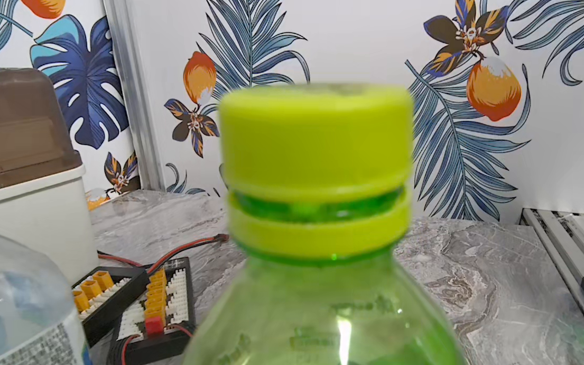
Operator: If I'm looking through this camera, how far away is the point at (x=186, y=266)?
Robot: 404 millimeters
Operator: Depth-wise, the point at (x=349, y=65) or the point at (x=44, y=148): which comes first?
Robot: the point at (x=44, y=148)
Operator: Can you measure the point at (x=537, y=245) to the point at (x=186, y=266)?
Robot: 443 millimeters
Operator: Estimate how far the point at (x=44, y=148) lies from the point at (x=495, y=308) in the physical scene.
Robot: 451 millimeters
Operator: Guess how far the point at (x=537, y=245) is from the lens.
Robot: 434 millimeters
